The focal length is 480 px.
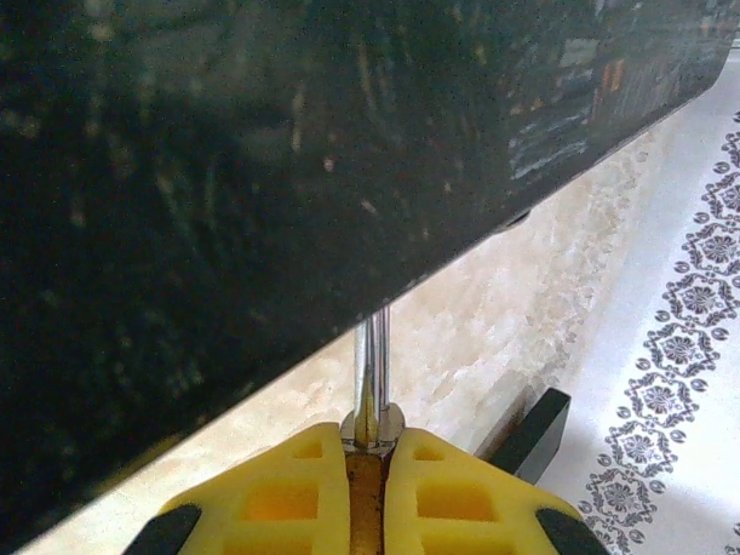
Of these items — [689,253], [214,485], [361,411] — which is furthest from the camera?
[689,253]

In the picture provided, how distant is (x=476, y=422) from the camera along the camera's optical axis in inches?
12.52

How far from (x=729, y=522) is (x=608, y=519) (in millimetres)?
111

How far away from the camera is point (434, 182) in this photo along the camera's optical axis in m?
0.065

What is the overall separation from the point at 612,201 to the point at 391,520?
41.0 cm

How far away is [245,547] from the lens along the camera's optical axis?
59 mm

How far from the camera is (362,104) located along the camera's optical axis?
0.054 metres

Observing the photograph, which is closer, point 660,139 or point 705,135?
point 660,139

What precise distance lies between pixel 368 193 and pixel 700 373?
58.9cm

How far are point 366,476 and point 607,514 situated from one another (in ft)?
1.910

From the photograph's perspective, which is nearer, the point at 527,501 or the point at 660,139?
the point at 527,501

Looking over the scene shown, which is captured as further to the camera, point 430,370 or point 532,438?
point 532,438

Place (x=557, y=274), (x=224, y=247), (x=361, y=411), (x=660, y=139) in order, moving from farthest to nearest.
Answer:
(x=660, y=139), (x=557, y=274), (x=361, y=411), (x=224, y=247)

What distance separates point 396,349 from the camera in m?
0.214

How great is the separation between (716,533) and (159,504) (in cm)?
56.8

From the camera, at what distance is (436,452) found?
3.15 inches

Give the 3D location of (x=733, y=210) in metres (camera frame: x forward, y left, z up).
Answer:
(0.524, -0.399, 0.074)

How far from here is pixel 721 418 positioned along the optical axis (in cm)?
49.5

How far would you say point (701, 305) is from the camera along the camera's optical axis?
0.523 meters

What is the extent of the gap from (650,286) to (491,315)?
375 mm

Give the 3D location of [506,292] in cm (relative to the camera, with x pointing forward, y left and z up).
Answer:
(29.1, -8.3, -0.9)

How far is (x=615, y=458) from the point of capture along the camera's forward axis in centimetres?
54.1

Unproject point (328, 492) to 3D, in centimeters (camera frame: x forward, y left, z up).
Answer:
(6.8, 0.6, -3.1)
